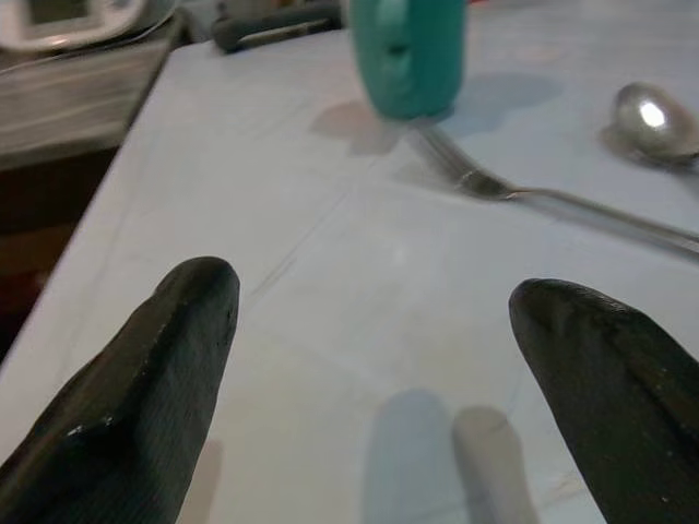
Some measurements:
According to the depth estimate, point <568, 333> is 8.0 centimetres from the camera.
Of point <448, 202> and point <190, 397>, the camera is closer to point <190, 397>.
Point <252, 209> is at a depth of 25.3 centimetres.
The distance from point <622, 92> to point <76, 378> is 29.5 centimetres.
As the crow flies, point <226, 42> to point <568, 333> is 60.8 centimetres.
